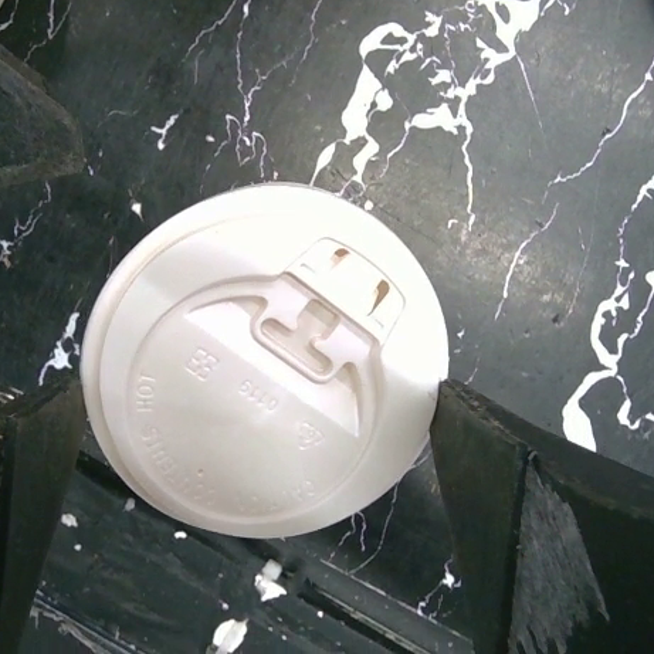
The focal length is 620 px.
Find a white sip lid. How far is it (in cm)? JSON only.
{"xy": [264, 356], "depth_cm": 14.3}
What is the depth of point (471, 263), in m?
0.26
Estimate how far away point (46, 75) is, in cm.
26.2
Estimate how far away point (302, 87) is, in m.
0.26
